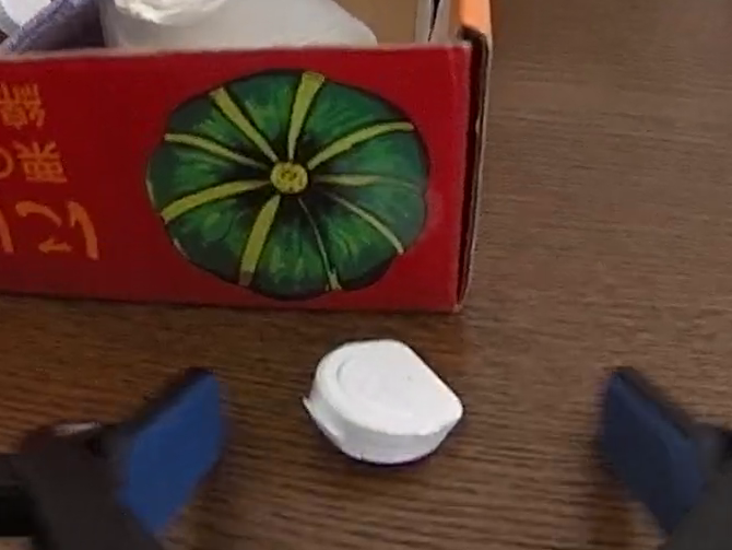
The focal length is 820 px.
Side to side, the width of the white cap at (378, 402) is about 0.028 metres.
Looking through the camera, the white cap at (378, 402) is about 0.152 metres away.
